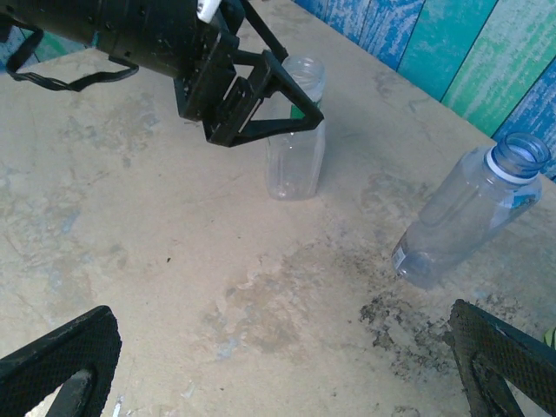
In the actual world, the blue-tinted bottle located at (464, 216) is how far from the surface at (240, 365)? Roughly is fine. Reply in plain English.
A straight line from the blue-tinted bottle located at (464, 216) to the surface at (240, 365) would be 22 cm long.
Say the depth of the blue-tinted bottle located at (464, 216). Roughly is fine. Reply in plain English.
The blue-tinted bottle located at (464, 216) lies at roughly 25 cm from the camera.
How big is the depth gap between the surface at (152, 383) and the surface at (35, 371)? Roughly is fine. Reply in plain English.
Behind the surface at (35, 371), at a greater camera distance, sits the surface at (152, 383), by 22 cm.
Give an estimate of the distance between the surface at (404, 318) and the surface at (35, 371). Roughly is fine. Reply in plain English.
The surface at (404, 318) and the surface at (35, 371) sit about 32 cm from each other.
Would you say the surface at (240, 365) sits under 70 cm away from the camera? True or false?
True.
